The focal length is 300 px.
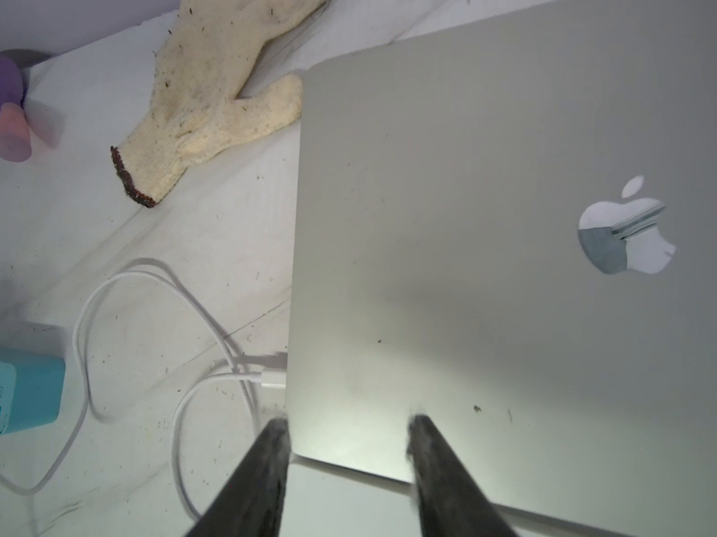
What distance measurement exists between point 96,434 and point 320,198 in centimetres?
24.7

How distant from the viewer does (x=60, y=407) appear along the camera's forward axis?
0.802ft

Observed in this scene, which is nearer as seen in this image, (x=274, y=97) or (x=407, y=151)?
(x=407, y=151)

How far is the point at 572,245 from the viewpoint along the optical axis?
13.3 centimetres

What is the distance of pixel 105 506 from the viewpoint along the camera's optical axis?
0.703ft

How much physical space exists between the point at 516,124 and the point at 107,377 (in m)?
0.32

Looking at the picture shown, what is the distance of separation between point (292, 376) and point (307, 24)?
0.728 feet

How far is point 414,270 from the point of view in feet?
0.50

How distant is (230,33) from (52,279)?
0.868ft

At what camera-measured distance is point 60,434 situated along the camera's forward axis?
24.0cm

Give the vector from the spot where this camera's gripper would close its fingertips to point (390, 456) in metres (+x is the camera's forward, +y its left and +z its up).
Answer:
(0.051, -0.018, -0.035)

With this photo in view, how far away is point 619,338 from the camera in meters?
0.12

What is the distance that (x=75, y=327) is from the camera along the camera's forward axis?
24.6 centimetres

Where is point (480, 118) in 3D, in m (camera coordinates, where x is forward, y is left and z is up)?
(0.151, -0.060, 0.069)

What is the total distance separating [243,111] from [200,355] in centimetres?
16.1

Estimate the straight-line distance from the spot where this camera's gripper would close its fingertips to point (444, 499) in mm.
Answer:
37

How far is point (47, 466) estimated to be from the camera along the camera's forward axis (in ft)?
0.79

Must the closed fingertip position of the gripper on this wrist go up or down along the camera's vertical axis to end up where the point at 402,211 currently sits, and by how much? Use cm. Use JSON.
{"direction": "up", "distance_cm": 7.7}

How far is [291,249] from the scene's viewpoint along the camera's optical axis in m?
0.19

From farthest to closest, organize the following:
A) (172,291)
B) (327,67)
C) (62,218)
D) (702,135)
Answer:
1. (62,218)
2. (172,291)
3. (327,67)
4. (702,135)

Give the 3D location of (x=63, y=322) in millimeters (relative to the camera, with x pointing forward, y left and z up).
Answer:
(257, 264, -45)

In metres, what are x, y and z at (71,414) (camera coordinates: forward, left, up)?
(0.239, 0.238, -0.112)

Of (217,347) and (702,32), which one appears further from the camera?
(217,347)

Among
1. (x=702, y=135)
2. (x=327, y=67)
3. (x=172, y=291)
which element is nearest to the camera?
(x=702, y=135)

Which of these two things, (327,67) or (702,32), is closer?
(702,32)

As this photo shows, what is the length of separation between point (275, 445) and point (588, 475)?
12.2 cm

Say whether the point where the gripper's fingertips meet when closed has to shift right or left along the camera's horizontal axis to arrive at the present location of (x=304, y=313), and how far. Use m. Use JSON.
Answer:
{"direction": "left", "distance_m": 0.028}
